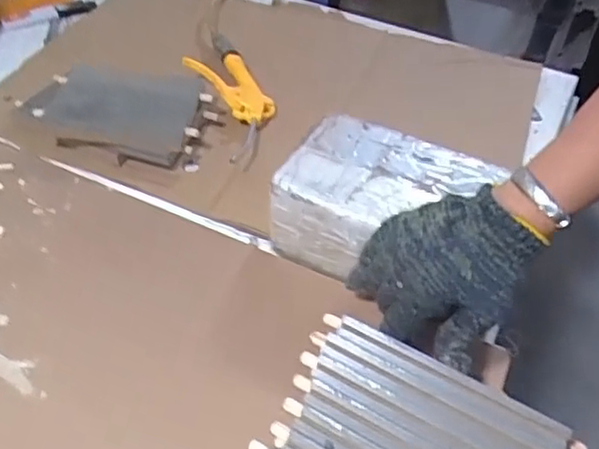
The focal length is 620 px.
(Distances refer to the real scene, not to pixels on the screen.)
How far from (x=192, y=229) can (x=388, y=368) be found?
0.293 meters

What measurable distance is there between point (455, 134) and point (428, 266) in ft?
2.652

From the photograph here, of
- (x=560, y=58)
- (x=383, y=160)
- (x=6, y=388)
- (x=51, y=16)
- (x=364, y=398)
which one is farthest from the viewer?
(x=560, y=58)

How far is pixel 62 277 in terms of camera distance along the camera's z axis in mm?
584

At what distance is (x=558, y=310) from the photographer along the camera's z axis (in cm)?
185.7

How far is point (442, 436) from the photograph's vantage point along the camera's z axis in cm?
36.6

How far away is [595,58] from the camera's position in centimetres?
150.1

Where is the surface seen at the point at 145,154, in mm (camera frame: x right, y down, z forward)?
(-170, -77, 688)

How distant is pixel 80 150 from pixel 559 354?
5.411ft

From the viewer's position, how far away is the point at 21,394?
0.492 meters

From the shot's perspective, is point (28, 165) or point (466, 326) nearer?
point (466, 326)

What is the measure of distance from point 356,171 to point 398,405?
0.776ft

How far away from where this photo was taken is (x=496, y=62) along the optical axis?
0.956m

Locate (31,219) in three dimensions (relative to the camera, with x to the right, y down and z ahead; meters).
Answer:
(-0.267, -0.005, 0.625)

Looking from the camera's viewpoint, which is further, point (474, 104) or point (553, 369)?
point (553, 369)

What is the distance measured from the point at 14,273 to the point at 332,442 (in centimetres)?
36.0

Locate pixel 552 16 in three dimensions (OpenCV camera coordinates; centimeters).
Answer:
(68.6, -56.3, 167.0)

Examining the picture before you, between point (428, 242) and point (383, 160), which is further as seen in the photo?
point (383, 160)

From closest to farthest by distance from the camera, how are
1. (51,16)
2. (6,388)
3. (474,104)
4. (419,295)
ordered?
(419,295) → (6,388) → (51,16) → (474,104)

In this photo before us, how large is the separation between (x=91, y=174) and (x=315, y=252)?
26.4cm

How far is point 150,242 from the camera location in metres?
0.613

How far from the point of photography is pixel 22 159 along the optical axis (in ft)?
2.238

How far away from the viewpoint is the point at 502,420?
372mm
